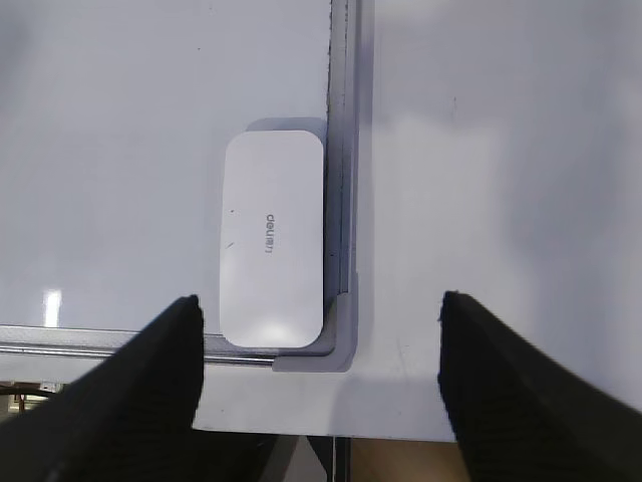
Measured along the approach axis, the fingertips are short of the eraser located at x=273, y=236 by 0.16 metres.
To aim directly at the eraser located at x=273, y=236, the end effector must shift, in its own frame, down.
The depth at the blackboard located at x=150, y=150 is 0.34 metres.
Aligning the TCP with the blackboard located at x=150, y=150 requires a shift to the left.
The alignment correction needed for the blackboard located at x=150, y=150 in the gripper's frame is 0.11 metres left and 0.02 metres down.
